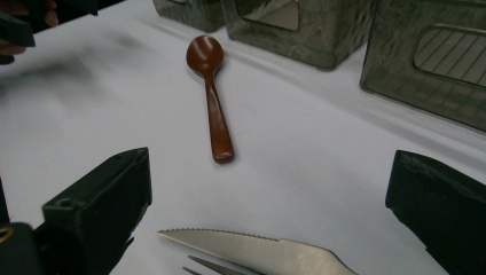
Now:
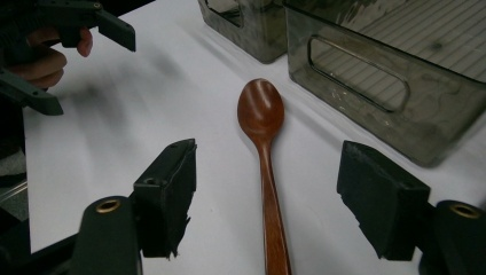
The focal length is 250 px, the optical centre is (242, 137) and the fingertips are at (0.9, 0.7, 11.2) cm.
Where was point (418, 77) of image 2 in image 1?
out of view
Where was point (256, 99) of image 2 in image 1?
[201, 46]
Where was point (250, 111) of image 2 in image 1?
[196, 54]
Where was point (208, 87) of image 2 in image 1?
[163, 53]
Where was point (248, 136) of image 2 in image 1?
[197, 74]
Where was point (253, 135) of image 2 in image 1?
[199, 70]
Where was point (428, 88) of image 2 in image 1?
out of view
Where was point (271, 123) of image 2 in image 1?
[213, 59]
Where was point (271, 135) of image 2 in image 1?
[213, 67]
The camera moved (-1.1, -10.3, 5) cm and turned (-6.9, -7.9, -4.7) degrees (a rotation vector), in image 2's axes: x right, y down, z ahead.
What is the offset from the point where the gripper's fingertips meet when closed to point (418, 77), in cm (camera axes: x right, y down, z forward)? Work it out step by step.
Same point in image 1: out of view, so can't triangulate
Depth by eye: about 13.6 cm
Right of the camera = (x - centre x) * depth / focal length = (418 - 242) * 13.6 / 250 = 9.6 cm
Down from the camera = (y - centre y) * depth / focal length = (77 - 137) * 13.6 / 250 = -3.3 cm
Offset = (right, down, depth) - fingertips = (9.6, -3.3, 13.6) - (0.9, 0.7, 11.2) = (8.7, -4.0, 2.4) cm
Between the fingers? no
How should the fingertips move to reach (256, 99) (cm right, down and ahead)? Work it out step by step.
Same point in image 1: (201, 46)
Lens distortion: small
Corrected for the turn = (201, 46) rotated by (6.9, 7.9, 4.7) degrees = (244, 10)
Shift in y = 10 - 99 = -89 px
Pixels from centre = 10 - 137 = -127 px
Depth = (focal length * move down - pixels from centre * move ahead) / shift = (250 * (-10.3) - (-127) * 5) / (-89) = (-2575 - (-635)) / (-89) = -1940 / (-89) = 21.8 cm
Right of the camera = (x - centre x) * depth / focal length = (256 - 242) * 21.8 / 250 = 1.2 cm
Down from the camera = (y - centre y) * depth / focal length = (99 - 137) * 21.8 / 250 = -3.3 cm
Offset = (right, down, depth) - fingertips = (1.2, -3.3, 21.8) - (0.9, 0.7, 11.2) = (0.3, -4.0, 10.6) cm
Between the fingers? no
